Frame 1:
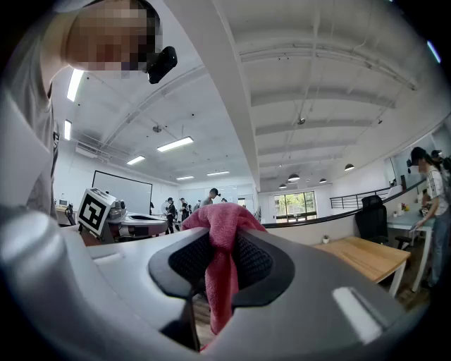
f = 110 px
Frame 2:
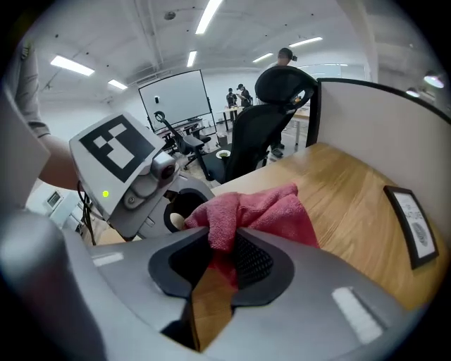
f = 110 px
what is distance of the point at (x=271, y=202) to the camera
0.11 meters.
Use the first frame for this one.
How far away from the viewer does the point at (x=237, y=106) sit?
0.92 meters.
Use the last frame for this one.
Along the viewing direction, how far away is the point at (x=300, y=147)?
1.81 meters.
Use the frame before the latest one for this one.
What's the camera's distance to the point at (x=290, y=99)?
1.99 meters.
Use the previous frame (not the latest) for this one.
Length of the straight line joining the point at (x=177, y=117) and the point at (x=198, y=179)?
4.01 meters.
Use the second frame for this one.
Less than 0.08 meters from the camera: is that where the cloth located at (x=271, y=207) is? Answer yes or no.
No.
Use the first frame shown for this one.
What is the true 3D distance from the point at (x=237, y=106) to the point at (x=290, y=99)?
2.13 meters.
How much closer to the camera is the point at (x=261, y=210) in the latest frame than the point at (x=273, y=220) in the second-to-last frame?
5.71 meters.
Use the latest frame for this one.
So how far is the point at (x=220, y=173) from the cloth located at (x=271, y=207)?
0.76 meters.
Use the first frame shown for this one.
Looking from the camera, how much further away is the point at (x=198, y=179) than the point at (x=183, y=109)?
3.73 meters.
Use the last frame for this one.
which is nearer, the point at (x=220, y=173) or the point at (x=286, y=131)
The point at (x=220, y=173).
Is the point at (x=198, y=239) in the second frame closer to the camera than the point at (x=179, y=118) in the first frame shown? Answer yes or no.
Yes.
